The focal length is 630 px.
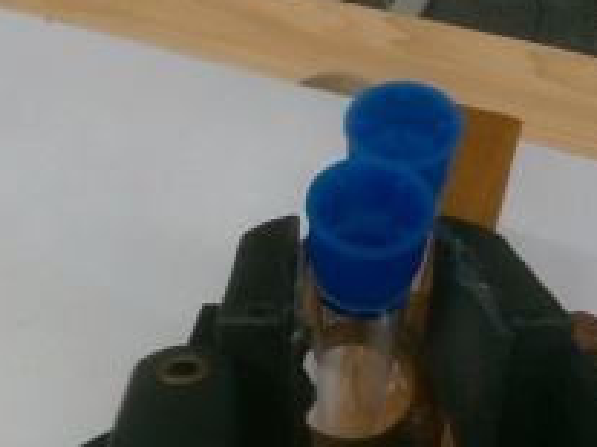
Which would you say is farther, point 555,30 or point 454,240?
point 555,30

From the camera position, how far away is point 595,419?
60mm

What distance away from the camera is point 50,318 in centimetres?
21.4

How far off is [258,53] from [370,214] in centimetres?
27.7

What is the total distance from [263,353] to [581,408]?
0.034 m

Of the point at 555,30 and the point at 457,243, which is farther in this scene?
the point at 555,30

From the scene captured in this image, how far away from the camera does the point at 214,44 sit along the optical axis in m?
0.340

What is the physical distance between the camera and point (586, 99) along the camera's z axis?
0.305 m

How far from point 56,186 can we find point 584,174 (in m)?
0.211

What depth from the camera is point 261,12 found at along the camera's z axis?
35.7cm

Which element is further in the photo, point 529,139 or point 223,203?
point 529,139

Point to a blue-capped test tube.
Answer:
(364, 252)

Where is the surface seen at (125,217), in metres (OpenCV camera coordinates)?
(-0.066, -0.002, 0.241)

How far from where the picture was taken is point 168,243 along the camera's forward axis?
0.232 m

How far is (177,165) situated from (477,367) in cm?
19.9

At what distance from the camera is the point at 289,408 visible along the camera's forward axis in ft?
0.242

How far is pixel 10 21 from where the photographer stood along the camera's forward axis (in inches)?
12.73

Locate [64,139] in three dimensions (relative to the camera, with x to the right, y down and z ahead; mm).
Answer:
(-100, -36, 269)
